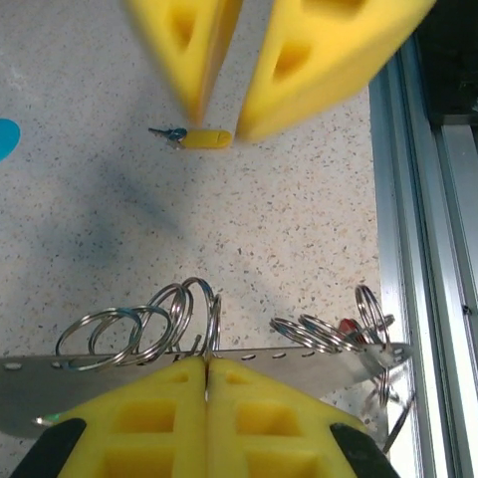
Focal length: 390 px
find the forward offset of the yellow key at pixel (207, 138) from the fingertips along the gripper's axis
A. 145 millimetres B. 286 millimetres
B
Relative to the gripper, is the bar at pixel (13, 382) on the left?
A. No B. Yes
B
